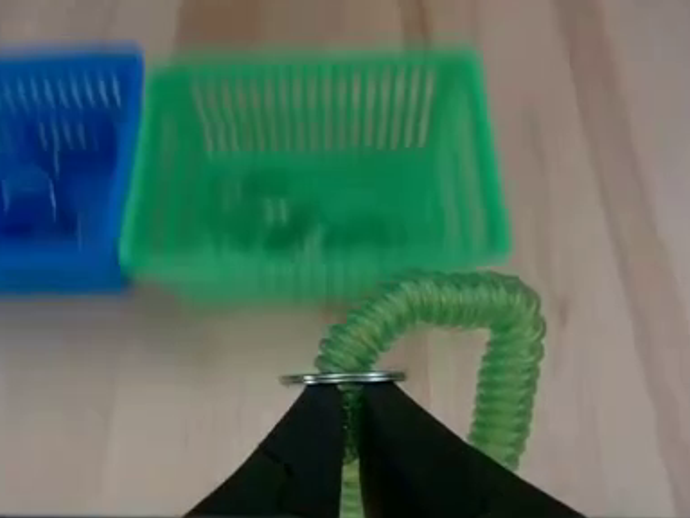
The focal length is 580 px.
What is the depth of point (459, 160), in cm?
26.9
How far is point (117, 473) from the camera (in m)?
0.249
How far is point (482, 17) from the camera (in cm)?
35.1
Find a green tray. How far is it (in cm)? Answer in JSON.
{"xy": [315, 187], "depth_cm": 30.0}
